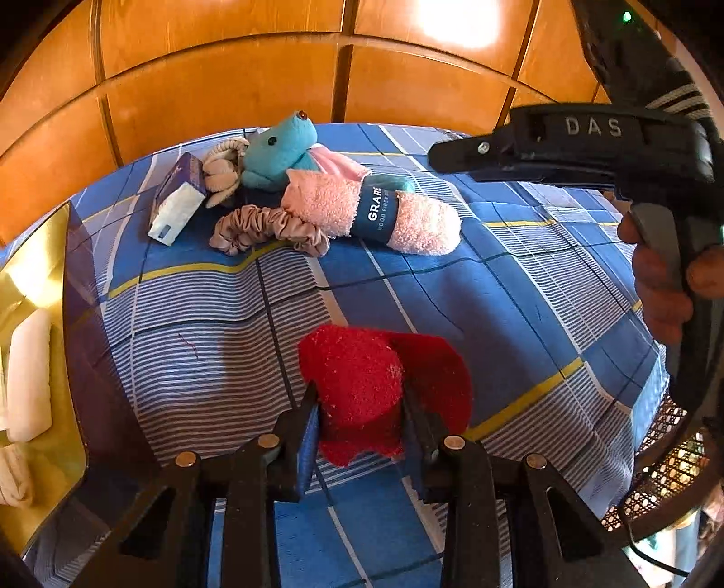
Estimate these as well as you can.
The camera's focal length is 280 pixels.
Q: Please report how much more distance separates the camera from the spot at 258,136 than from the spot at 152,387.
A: 7.2 cm.
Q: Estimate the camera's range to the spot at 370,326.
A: 15.6 cm.
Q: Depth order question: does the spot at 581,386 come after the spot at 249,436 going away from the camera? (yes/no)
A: Yes.
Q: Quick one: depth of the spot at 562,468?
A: 11.5 cm.
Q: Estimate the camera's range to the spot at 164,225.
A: 15.9 cm.
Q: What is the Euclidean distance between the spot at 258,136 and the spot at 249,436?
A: 22.3 cm.
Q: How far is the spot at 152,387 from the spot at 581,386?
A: 27.5 cm.
